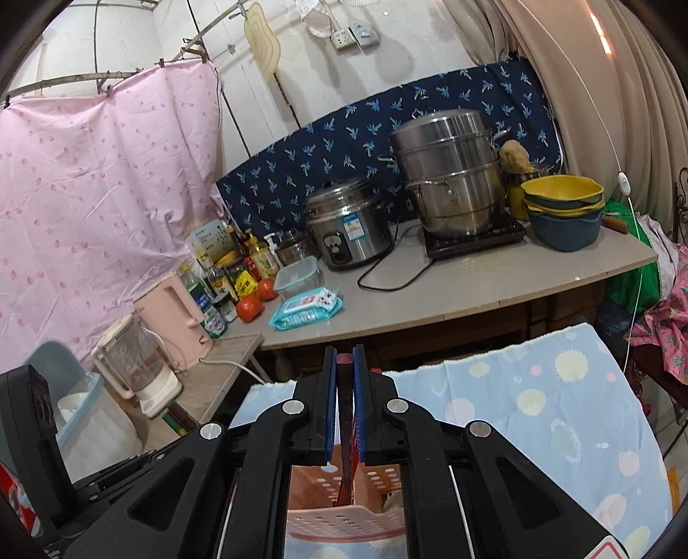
which one closer to camera, the dark red chopstick at column 345, row 413 or the rice cooker at column 348, row 237? Tell me briefly.
Answer: The dark red chopstick is in front.
Check which of the grey counter at column 473, row 293 and the surface at column 383, row 101 is farther from the camera. Tell me briefly.
Answer: The surface at column 383, row 101 is the farther one.
closer one? the surface at column 170, row 219 / the pink kettle at column 172, row 314
Tell me briefly.
Answer: Going with the pink kettle at column 172, row 314.
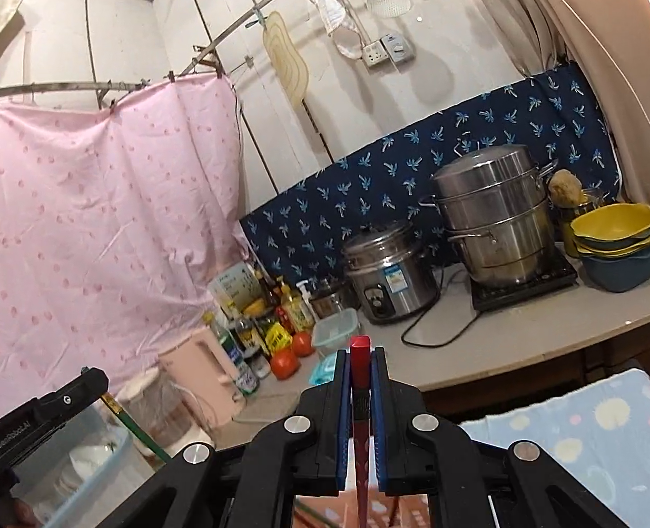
which one closer to camera, the surface at column 240, row 347 or the stacked steel steamer at column 496, row 221? Tell me briefly.
Answer: The stacked steel steamer at column 496, row 221 is in front.
Check which of the blue spotted cloth at column 597, row 452 and the rice cooker at column 391, row 274 is farther from the camera. Tell me briefly.
Answer: The rice cooker is the farther one.
closer one? the surface at column 101, row 313 / the surface at column 303, row 291
Tell me briefly.
Answer: Going with the surface at column 101, row 313.
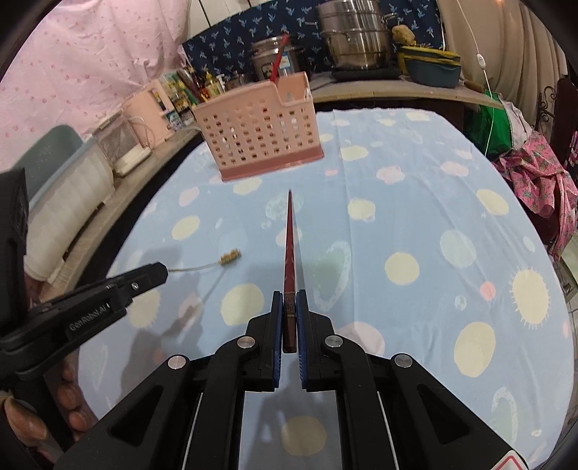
which one closer to camera, the surface at column 439, row 263 or the pink perforated utensil basket at column 258, row 139? Tell me briefly.
Answer: The surface at column 439, row 263 is in front.
Check which of the surface at column 405, row 204 and the surface at column 417, row 92 is farther from the camera. Tell me briefly.
Answer: The surface at column 417, row 92 is the farther one.
closer one? the surface at column 386, row 353 / the surface at column 288, row 214
Tell me briefly.
Answer: Going with the surface at column 386, row 353.
